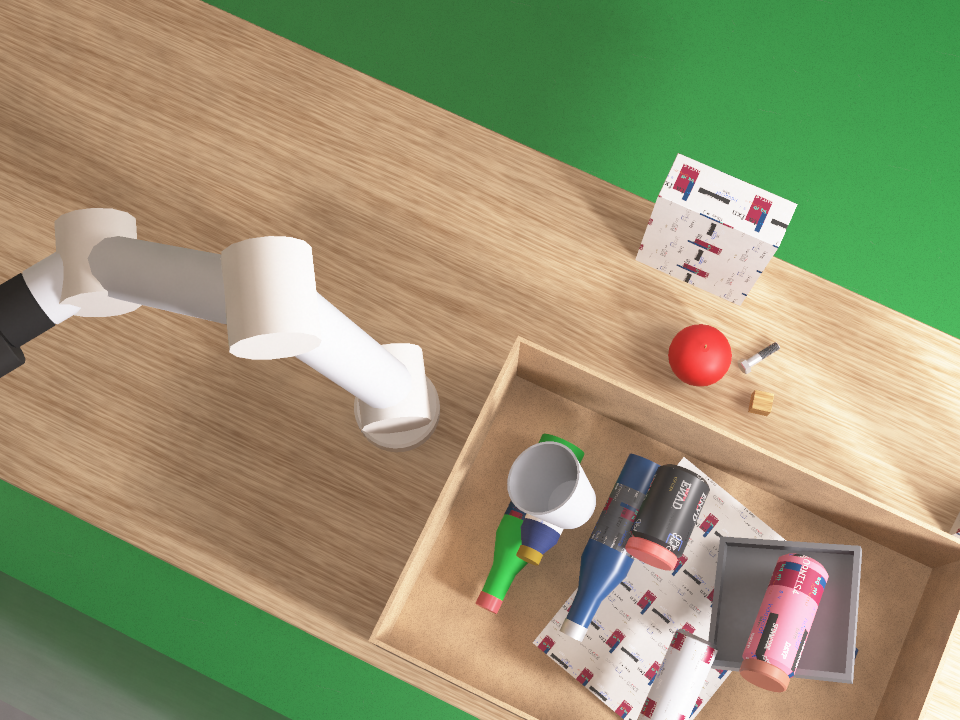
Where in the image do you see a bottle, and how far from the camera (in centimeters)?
(609, 545), 156.9 centimeters

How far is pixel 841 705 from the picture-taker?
163.5 centimetres

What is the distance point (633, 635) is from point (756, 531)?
19.9cm

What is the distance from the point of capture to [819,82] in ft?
9.446

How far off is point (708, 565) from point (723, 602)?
54 mm

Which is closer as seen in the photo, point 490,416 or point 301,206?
point 490,416

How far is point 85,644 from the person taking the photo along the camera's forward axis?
198.3 cm

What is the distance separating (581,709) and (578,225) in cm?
64.2

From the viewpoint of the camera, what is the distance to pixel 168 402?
68.31 inches

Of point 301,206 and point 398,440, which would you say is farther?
point 301,206

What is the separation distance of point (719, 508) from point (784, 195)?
4.413 ft

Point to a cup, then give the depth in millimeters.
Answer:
(551, 485), 1587 millimeters

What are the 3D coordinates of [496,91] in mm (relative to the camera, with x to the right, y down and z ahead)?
(36, -588, 2871)

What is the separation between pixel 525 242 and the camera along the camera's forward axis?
1.794 meters

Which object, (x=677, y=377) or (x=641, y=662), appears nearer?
(x=641, y=662)

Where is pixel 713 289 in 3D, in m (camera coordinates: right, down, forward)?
(0.313, -0.095, 1.759)

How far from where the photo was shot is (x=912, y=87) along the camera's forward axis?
287.7cm

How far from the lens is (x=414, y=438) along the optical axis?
1.688m

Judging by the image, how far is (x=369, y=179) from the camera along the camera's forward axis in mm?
1817
